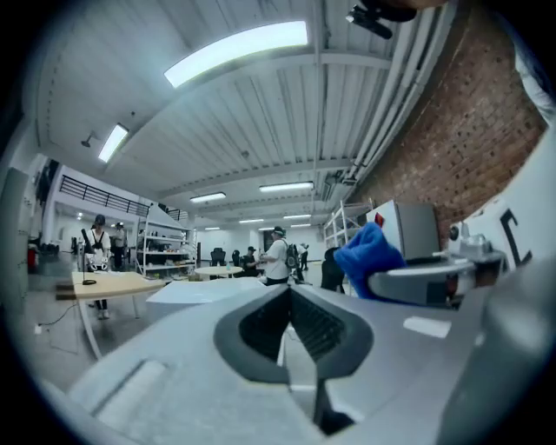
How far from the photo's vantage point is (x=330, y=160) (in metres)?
2.37

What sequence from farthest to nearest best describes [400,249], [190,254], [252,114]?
[190,254] → [252,114] → [400,249]

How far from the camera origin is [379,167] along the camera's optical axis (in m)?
1.82

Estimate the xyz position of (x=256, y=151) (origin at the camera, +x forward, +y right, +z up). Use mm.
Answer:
(2134, -466, 1210)

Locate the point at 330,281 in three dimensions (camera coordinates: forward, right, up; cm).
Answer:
(141.3, 56.4, -73.1)

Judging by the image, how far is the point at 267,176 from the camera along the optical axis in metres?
2.64

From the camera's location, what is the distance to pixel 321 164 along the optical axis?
7.847ft

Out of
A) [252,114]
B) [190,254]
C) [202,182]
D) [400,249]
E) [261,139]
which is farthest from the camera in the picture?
[190,254]

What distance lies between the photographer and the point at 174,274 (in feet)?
11.01

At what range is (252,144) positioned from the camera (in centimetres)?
196.1

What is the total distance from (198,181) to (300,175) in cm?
251.7

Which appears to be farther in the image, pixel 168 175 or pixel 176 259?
pixel 176 259

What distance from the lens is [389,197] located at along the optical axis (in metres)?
1.64

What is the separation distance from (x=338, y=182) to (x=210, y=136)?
105.60 inches

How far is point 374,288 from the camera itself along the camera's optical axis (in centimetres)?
10.7

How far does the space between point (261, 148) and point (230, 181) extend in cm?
109.7

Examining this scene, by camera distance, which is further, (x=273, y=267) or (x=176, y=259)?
(x=176, y=259)

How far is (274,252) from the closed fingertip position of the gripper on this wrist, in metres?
2.01

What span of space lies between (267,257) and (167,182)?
3213 millimetres

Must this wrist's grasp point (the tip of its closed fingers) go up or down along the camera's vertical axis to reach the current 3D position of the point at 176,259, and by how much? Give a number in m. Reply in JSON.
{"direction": "down", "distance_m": 1.303}

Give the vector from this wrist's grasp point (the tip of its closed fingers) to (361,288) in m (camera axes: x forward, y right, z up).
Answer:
(0.006, 0.075, -0.020)

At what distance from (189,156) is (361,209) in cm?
343.6

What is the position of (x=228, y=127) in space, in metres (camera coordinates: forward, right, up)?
(1.548, -0.783, 1.319)

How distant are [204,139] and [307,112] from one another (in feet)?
5.18

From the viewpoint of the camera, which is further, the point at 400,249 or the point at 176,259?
the point at 176,259

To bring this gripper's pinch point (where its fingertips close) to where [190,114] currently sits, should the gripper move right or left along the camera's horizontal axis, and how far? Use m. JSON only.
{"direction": "left", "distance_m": 1.207}

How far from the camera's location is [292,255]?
204.3 cm
